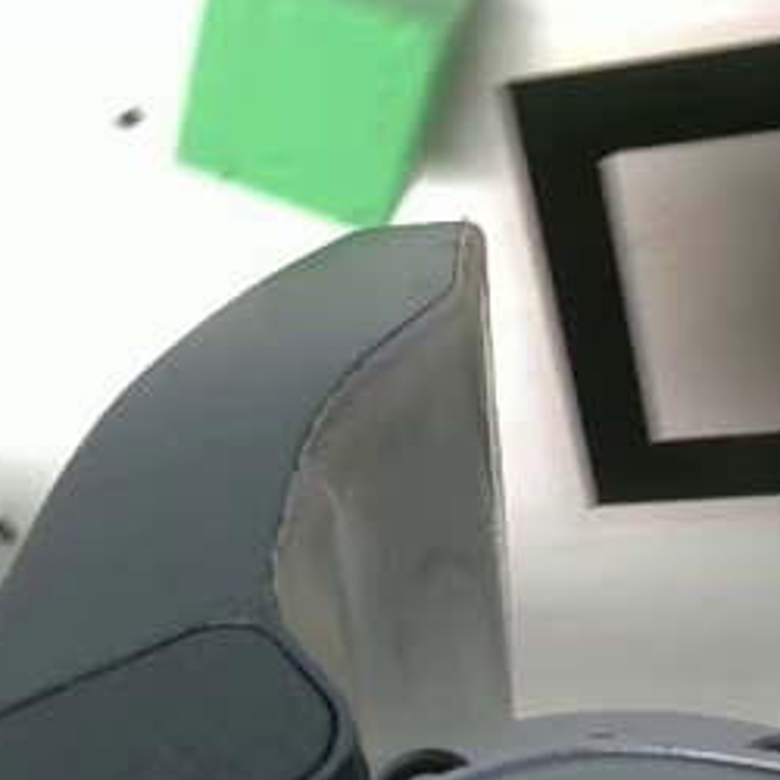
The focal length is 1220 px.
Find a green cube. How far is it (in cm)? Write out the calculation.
Pixel: (335, 20)
Endpoints: (202, 19), (431, 103)
Span in pixels = √((431 - 202)² + (103 - 19)²) = 244 px
Physical span ≈ 4.0 cm
Distance = focal length × physical span / span in pixels = 1220 × 4.0 / 244 = 20.0 cm
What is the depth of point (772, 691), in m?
0.31
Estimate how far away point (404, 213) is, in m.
0.26
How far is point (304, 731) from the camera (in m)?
0.07
